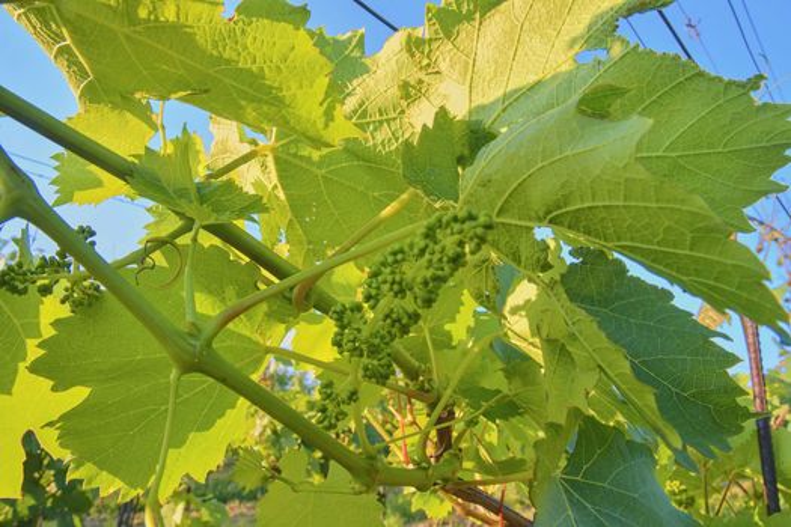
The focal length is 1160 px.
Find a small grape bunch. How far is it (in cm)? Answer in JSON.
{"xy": [406, 289], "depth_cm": 48.1}
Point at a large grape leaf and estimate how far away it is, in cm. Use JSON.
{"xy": [615, 205], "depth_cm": 45.1}
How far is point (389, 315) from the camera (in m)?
0.50
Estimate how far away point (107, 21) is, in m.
0.56
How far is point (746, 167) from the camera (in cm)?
51.8
